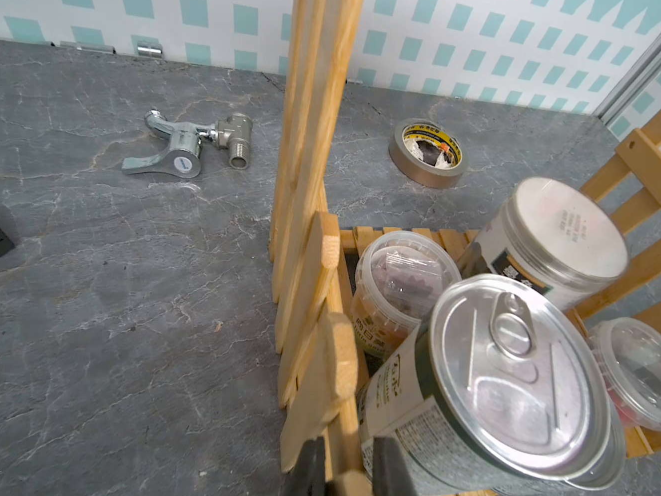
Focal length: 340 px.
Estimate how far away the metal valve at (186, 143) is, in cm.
32.2
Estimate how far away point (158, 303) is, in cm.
24.6
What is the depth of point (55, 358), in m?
0.21
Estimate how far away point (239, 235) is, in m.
0.30
